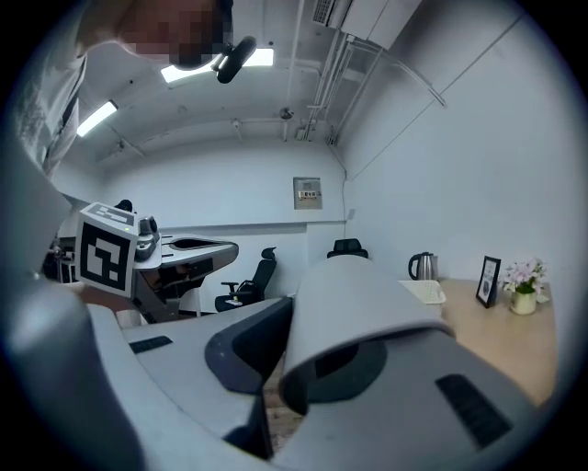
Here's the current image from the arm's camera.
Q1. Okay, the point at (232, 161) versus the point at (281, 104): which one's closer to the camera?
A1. The point at (281, 104).

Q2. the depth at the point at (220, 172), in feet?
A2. 6.8 feet.

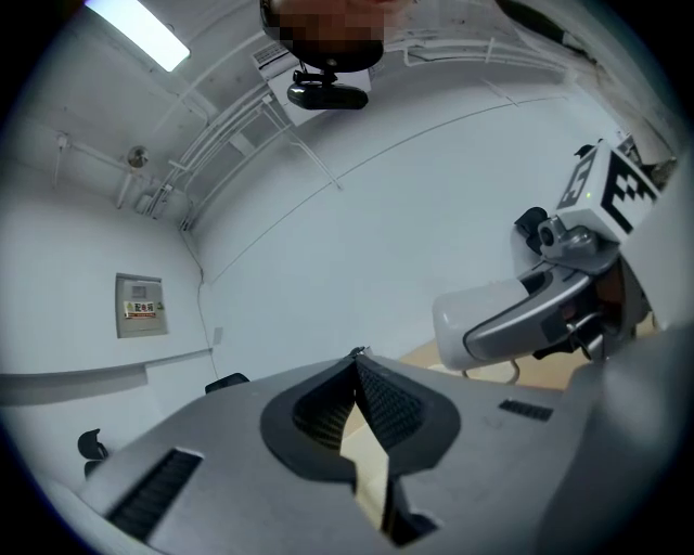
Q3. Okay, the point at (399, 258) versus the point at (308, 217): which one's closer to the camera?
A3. The point at (399, 258).

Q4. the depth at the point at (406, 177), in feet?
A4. 3.6 feet.

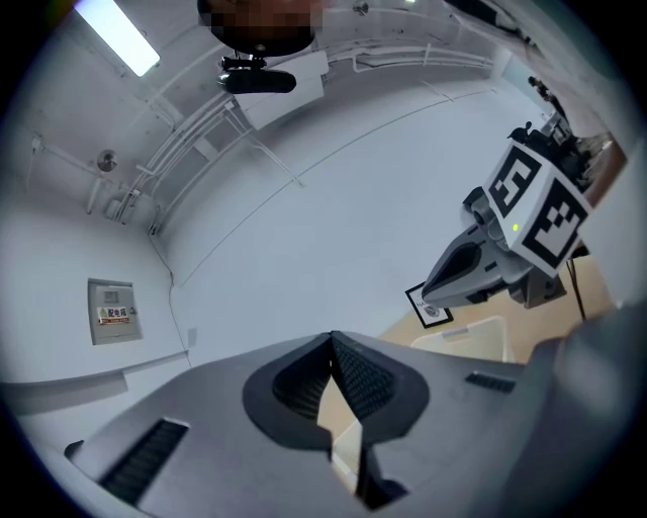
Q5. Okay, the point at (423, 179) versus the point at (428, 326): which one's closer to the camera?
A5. The point at (428, 326).

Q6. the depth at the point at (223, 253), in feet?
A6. 4.0 feet.

